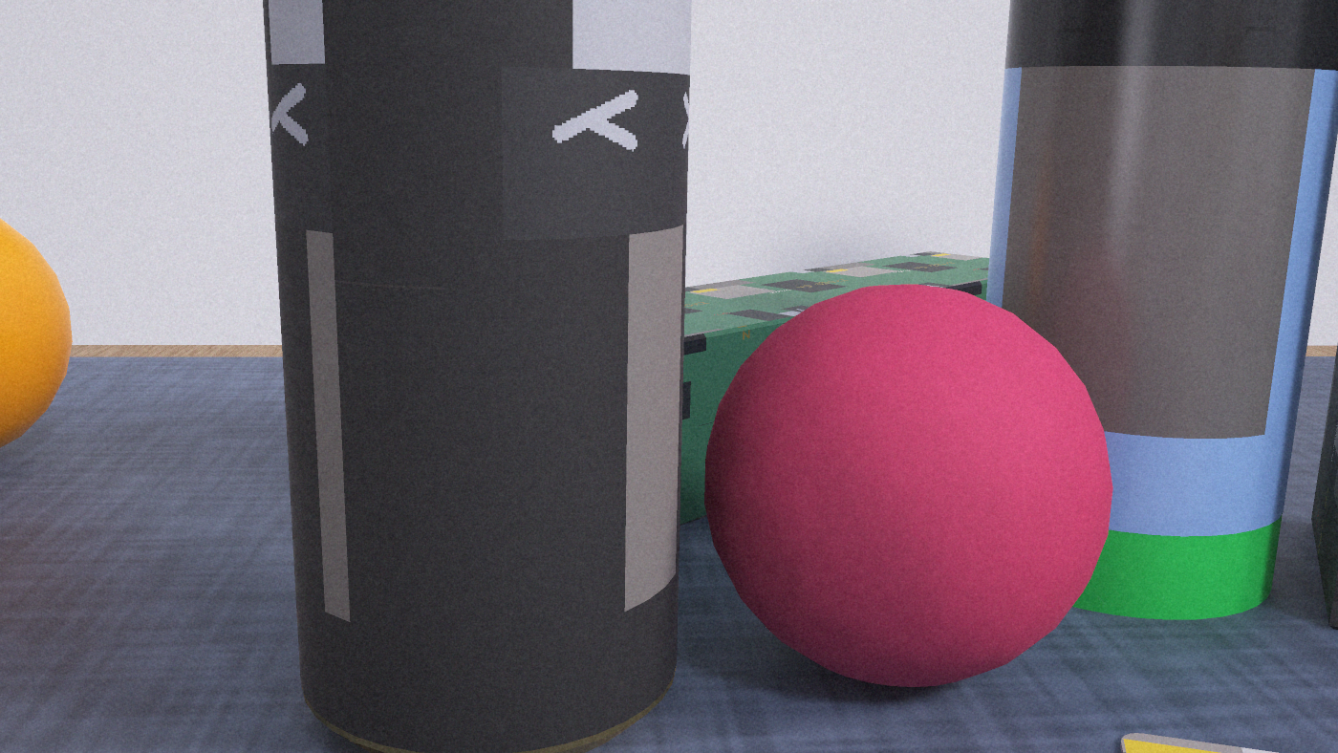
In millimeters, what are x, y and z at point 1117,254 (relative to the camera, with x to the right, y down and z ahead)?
(72, -20, 190)

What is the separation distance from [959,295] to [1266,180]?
5.9 cm

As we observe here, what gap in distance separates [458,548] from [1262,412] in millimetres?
135

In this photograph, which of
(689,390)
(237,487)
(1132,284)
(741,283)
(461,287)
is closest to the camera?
(461,287)

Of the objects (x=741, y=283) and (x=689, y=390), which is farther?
(x=741, y=283)

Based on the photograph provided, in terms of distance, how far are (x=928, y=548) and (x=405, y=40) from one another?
0.086m

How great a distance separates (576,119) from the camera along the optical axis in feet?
0.433

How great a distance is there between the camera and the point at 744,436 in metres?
0.161

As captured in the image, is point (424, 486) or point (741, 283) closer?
point (424, 486)

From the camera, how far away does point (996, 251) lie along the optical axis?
213 millimetres

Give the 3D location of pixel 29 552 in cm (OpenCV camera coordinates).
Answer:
(-11.9, 3.3, 21.9)

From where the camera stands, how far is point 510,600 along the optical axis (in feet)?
0.465

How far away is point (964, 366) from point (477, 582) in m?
0.067

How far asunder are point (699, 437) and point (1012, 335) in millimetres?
90

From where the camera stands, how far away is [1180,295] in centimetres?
18.8

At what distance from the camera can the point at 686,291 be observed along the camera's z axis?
0.938 feet

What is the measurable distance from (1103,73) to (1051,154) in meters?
0.015

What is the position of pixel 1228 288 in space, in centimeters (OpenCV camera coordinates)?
(8.9, -1.4, 18.7)

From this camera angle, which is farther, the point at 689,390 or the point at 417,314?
the point at 689,390

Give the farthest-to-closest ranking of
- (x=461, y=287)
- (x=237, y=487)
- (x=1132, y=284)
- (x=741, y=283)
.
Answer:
(x=741, y=283) → (x=237, y=487) → (x=1132, y=284) → (x=461, y=287)

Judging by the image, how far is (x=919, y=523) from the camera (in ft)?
0.481

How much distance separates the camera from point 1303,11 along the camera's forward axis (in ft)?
0.588

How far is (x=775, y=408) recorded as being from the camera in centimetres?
15.8
